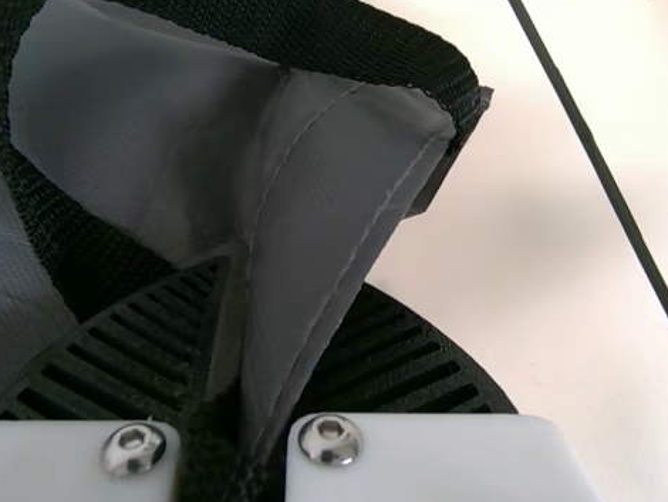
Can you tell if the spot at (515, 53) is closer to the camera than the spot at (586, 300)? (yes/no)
No
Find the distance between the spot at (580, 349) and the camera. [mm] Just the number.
435
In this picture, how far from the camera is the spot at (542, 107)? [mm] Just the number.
514
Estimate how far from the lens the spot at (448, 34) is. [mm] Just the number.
498
